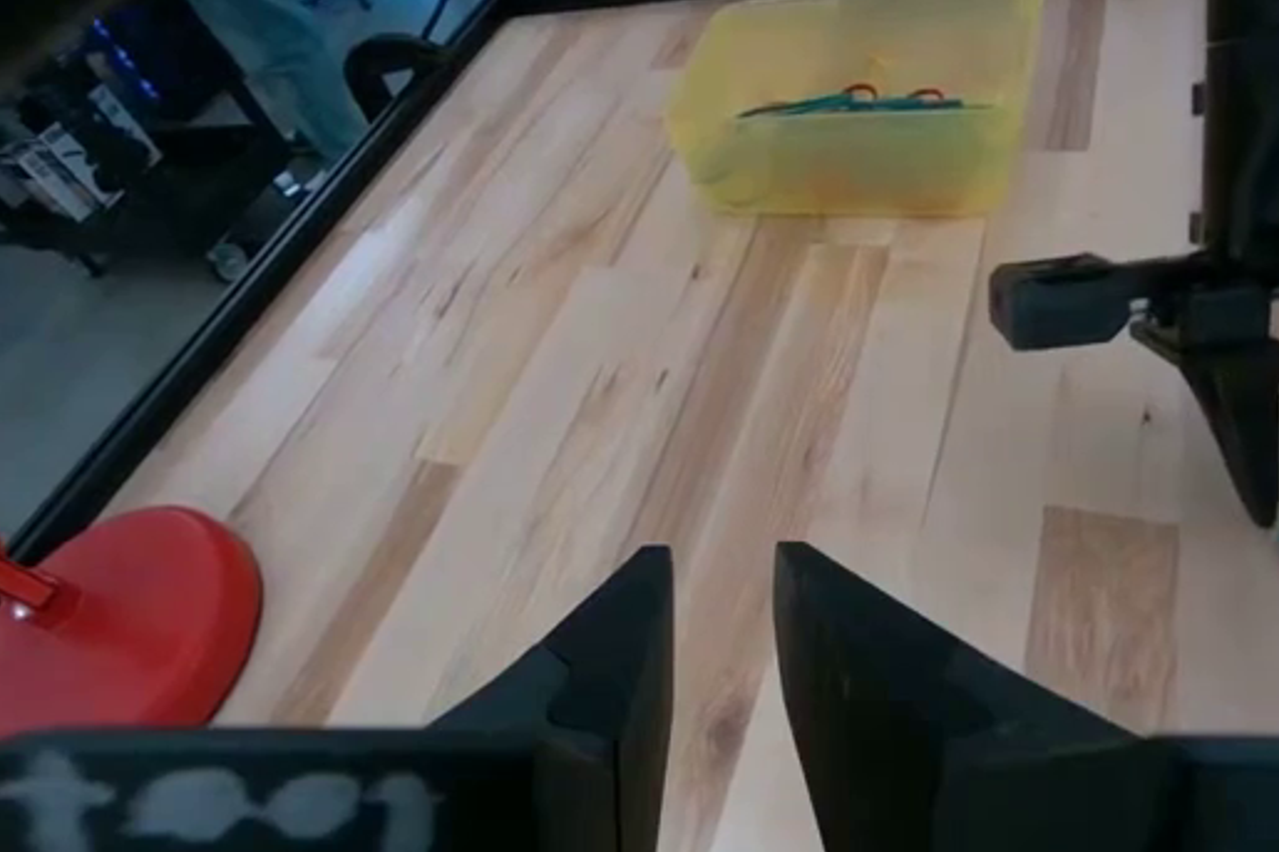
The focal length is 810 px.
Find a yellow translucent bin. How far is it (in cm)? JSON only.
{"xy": [925, 36], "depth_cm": 46.8}
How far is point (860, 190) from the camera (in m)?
0.43
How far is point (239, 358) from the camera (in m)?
0.52
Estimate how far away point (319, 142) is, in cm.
238.2
